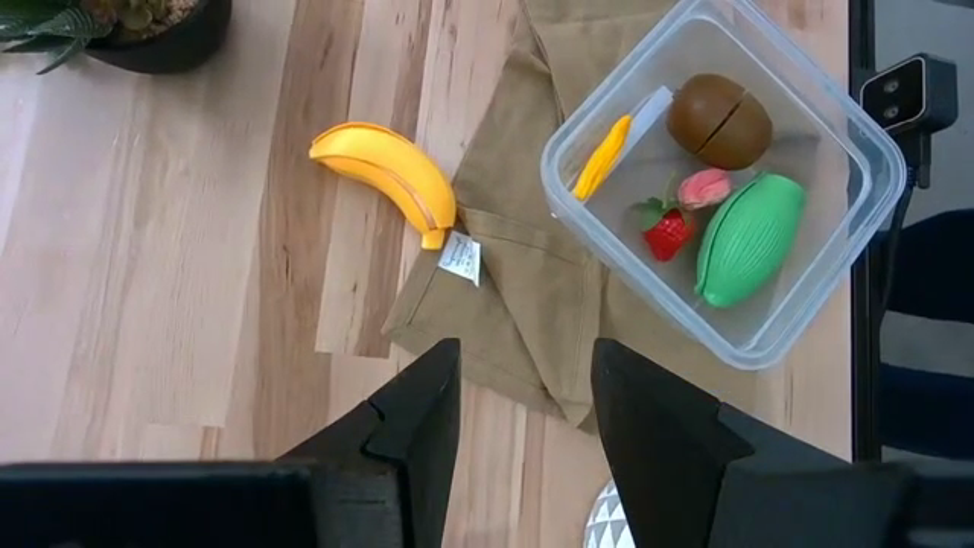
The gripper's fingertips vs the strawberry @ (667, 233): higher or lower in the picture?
The gripper's fingertips are lower in the picture.

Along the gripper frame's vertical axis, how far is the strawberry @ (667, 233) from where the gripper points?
Move 0.023 meters down.

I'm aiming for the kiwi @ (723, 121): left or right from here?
Right.

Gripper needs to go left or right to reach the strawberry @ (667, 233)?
Right, no doubt.

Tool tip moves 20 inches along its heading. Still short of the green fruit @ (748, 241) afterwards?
No.

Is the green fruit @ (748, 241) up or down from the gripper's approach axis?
Move down.

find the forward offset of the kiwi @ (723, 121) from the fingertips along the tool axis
0.218 meters more.

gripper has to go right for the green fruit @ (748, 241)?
Yes.

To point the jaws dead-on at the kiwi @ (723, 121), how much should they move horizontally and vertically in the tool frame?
Move 0.132 meters right and 0.043 meters up.

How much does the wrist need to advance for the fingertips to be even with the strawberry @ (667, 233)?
Around 0.199 meters to go.

